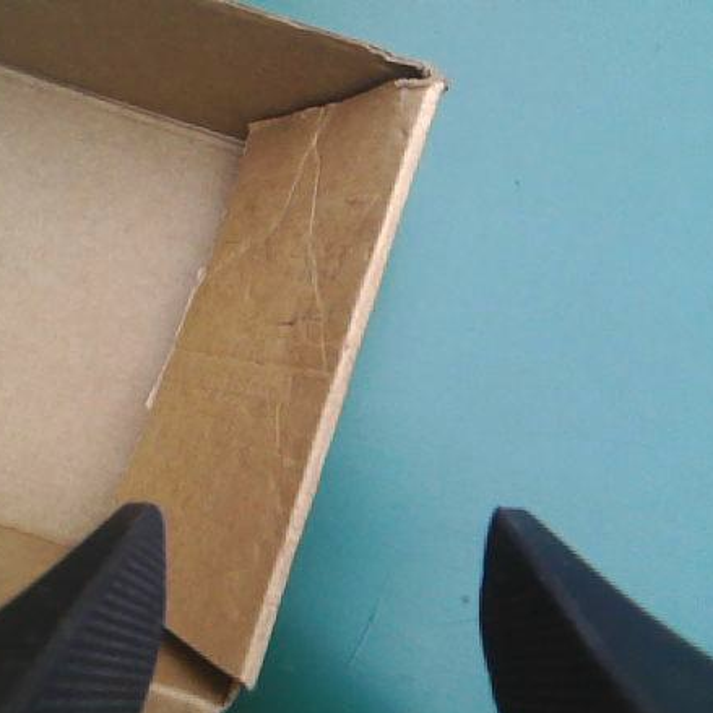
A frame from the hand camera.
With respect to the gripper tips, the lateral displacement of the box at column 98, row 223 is 8.5 centimeters left.
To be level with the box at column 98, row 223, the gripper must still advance 20.3 centimeters.
